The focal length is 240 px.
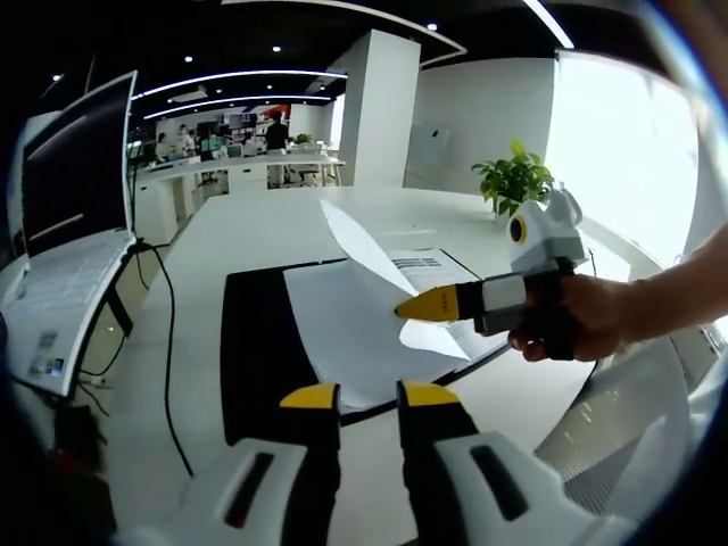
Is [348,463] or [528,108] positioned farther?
[528,108]

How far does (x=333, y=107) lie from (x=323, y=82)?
86.9 centimetres

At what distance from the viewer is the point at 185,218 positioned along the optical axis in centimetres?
245.1

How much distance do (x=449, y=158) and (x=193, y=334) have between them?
3463 millimetres

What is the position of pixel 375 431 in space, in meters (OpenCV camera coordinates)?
(0.008, 0.157, 0.201)

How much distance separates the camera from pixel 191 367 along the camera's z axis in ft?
0.727

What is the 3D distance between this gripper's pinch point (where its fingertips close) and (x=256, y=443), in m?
0.072

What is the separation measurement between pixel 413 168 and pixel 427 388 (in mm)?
3884

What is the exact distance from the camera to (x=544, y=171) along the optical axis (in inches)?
27.94

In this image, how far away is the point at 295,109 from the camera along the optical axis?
18.197 feet

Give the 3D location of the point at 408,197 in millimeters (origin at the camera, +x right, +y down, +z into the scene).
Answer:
(193, -352, 1069)

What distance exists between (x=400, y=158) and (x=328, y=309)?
10.122 ft

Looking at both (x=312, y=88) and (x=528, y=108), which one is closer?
(x=528, y=108)

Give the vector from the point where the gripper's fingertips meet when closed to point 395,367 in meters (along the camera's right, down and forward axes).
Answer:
(0.030, 0.054, 0.152)

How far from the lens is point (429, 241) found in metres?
0.625

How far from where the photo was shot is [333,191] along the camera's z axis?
1015mm

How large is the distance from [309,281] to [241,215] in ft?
1.480

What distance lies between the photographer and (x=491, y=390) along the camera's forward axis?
24.5 cm

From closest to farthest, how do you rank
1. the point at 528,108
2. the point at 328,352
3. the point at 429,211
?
the point at 328,352
the point at 429,211
the point at 528,108

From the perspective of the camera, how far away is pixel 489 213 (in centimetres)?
105.7

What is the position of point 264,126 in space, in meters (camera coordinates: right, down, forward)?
(-2.125, -3.020, 3.956)

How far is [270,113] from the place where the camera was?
17.468ft

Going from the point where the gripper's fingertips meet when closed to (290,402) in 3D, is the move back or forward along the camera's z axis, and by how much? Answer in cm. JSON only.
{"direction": "back", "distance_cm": 3.1}

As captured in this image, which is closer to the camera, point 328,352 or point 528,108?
point 328,352

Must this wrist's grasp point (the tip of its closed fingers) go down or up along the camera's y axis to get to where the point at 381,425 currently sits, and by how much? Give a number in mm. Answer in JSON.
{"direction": "down", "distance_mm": 96}

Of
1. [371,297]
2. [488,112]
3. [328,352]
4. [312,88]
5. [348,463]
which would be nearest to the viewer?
[348,463]

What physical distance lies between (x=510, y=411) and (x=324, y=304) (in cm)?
30.1
